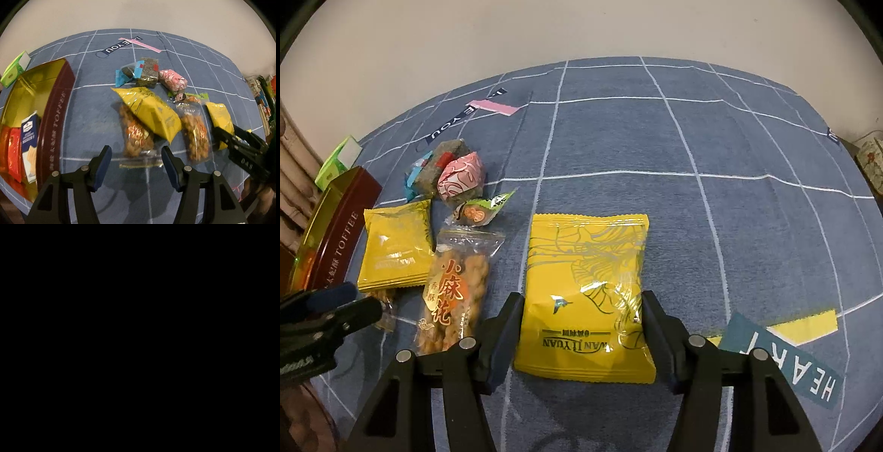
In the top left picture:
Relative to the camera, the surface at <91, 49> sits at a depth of 22.0 cm.
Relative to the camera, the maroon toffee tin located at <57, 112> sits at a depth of 12.4 cm.
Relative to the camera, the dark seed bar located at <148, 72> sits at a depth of 16.3 cm.
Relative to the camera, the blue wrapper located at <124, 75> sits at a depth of 16.8 cm.
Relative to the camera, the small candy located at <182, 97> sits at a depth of 16.5 cm.
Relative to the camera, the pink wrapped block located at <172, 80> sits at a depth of 16.0 cm.
